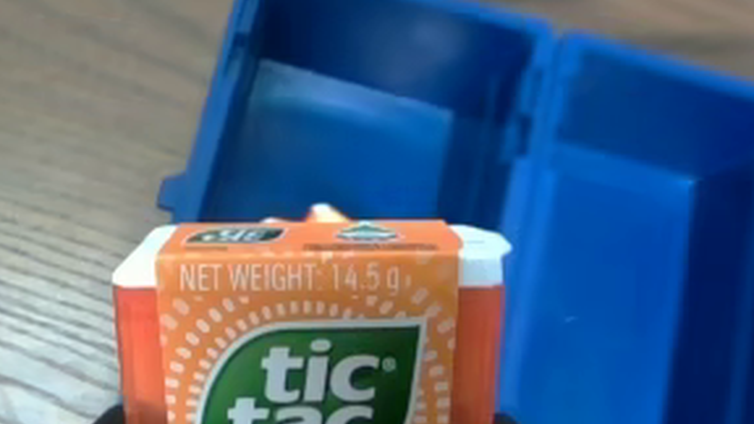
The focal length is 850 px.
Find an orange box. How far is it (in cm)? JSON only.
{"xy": [307, 328], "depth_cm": 7.3}
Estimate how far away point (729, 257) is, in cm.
30.2
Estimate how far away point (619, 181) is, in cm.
33.6
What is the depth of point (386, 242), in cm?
7.6
